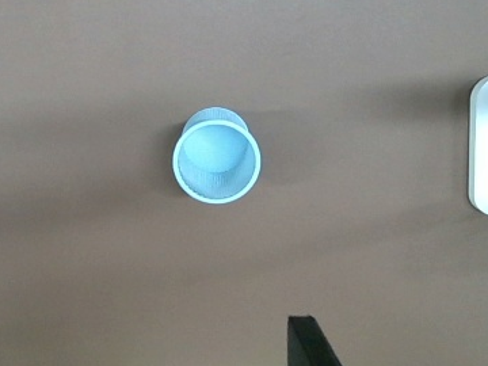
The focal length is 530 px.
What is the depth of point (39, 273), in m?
0.685
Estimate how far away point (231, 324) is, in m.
0.687
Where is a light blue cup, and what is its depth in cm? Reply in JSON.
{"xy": [217, 156], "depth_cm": 63.0}
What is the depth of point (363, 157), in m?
0.631
